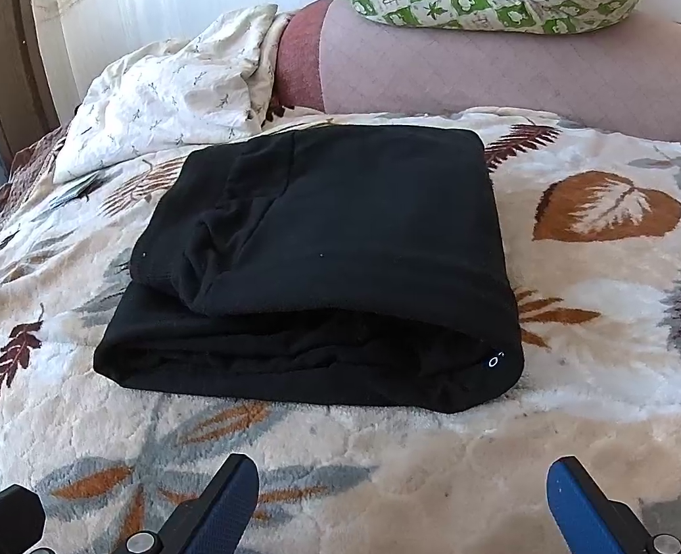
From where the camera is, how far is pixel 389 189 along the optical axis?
7.56 inches

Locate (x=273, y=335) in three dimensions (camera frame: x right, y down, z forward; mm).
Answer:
(-28, 24, 167)

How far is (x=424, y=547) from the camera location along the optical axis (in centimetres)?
10.2

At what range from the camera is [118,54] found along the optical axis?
935 millimetres

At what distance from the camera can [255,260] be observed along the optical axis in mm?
173

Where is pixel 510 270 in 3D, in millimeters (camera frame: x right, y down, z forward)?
(93, -5, 211)

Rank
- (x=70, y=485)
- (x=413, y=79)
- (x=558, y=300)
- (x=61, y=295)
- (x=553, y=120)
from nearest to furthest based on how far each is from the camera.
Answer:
(x=70, y=485)
(x=558, y=300)
(x=61, y=295)
(x=553, y=120)
(x=413, y=79)

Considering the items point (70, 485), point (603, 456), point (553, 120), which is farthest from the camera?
point (553, 120)

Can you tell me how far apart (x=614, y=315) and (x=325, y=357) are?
5.83 inches

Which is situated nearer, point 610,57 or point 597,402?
point 597,402

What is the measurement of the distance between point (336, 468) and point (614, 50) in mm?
600

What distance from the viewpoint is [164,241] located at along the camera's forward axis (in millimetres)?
199

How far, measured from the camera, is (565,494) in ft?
0.26

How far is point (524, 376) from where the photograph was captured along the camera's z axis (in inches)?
5.68

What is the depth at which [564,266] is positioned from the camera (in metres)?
0.21

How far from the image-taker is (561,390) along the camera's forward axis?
137mm

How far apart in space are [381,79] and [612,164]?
1.108ft

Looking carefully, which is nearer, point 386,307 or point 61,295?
point 386,307

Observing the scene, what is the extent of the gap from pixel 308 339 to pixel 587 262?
17.1cm

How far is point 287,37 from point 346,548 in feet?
2.21

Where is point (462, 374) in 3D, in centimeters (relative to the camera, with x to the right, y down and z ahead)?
(4.7, 3.7, 14.8)

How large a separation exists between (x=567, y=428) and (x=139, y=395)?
19.2cm

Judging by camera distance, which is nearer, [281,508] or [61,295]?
[281,508]
